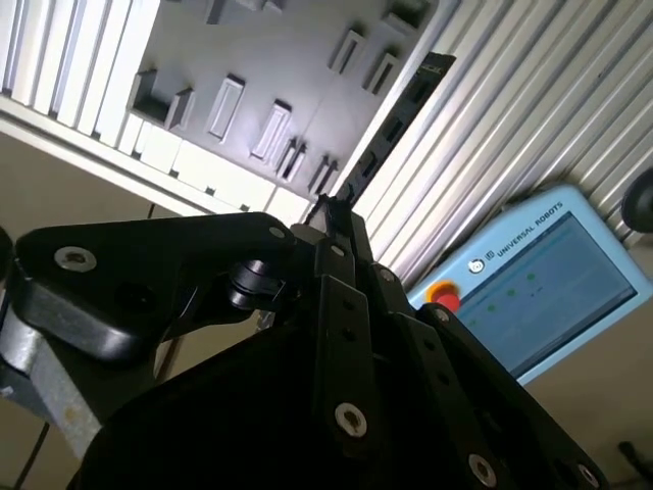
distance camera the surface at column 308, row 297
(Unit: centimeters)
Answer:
Roughly 9.7 cm
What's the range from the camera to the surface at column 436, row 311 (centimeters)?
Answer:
Roughly 11.5 cm
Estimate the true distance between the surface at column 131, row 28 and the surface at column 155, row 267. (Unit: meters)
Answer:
Roughly 0.359 m
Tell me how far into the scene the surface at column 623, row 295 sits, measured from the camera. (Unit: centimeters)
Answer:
Roughly 46.4 cm
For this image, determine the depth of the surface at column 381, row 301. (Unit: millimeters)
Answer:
Roughly 109 mm
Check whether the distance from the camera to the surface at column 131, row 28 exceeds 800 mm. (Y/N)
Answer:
N
